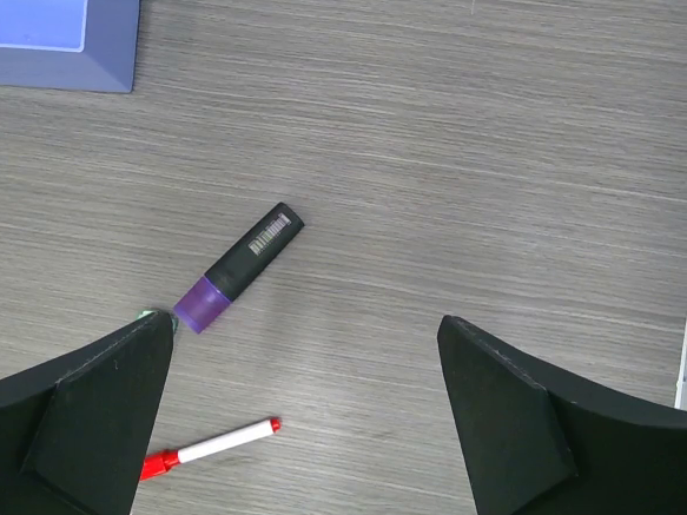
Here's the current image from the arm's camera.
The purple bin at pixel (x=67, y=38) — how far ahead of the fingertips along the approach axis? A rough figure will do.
About 10in along the axis.

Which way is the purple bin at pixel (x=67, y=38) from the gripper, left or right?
Pretty sure it's left.

